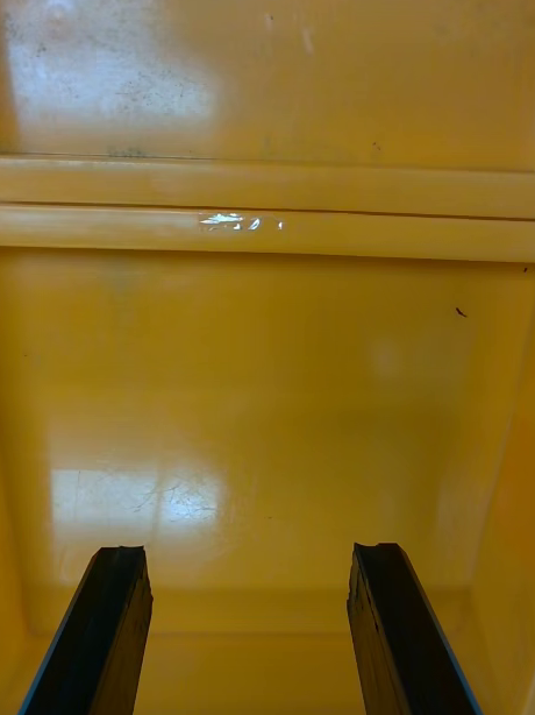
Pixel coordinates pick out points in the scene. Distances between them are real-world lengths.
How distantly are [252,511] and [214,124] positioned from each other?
221mm

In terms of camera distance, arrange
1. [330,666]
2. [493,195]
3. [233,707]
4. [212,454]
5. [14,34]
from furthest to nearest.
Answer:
1. [330,666]
2. [233,707]
3. [212,454]
4. [14,34]
5. [493,195]

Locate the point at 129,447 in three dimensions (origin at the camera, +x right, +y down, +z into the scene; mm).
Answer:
(-81, 53, 268)

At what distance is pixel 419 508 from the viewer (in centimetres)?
29.2

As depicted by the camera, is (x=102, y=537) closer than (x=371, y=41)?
No

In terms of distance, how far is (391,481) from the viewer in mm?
284

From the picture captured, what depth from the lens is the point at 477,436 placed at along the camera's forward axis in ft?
0.90

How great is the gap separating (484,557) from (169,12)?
13.87 inches

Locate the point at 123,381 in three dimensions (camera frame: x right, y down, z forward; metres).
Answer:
(-0.080, 0.013, 0.253)

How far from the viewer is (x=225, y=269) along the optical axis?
0.767ft

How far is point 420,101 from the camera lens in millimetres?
212

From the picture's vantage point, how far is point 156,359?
24.9 centimetres

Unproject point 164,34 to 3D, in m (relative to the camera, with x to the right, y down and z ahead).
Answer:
(-0.046, -0.145, 0.197)

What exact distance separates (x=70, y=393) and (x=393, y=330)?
18.3 cm

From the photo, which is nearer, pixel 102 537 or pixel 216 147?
pixel 216 147

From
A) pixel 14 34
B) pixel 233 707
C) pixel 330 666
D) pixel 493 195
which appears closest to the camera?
pixel 493 195

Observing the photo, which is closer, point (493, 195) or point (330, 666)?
point (493, 195)

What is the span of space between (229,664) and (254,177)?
0.31 meters

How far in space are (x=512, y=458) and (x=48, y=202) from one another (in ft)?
0.90

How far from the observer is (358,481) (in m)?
0.28

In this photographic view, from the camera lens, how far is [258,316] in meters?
0.24

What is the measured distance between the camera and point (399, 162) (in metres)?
0.22

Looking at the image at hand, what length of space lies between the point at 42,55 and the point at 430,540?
1.132ft
